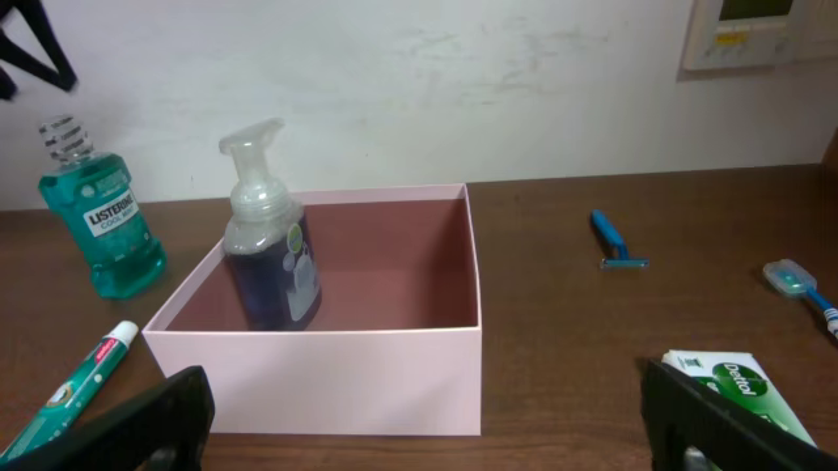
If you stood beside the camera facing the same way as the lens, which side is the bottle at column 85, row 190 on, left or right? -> left
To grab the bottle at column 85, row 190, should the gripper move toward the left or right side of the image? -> left
